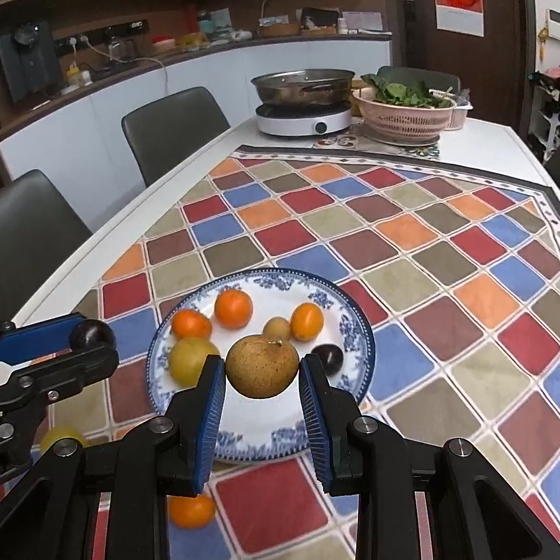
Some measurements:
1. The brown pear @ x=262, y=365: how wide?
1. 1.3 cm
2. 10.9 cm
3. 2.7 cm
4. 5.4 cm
3
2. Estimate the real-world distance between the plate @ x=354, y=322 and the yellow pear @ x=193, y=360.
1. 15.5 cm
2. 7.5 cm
1
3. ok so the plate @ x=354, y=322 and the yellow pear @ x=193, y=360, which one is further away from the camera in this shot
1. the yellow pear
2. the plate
2
